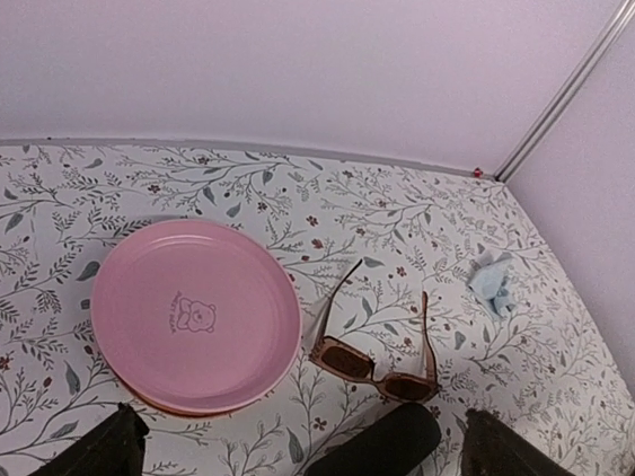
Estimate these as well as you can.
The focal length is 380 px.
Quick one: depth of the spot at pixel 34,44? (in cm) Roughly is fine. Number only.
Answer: 34
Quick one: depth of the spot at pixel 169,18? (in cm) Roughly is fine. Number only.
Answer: 39
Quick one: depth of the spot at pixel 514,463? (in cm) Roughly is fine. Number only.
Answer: 7
